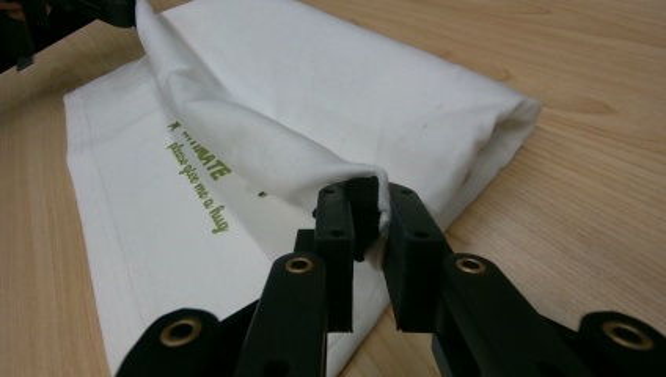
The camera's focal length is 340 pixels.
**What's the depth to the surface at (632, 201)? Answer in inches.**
Depth: 5.1 inches.

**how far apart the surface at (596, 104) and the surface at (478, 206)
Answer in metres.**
Around 0.083 metres.

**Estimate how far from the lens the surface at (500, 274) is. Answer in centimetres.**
Roughly 6.8 centimetres from the viewpoint.

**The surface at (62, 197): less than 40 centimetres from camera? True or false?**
true

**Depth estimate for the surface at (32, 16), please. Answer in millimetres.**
I'd estimate 293 millimetres.

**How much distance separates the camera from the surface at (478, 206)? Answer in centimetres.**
Depth: 13.9 centimetres.

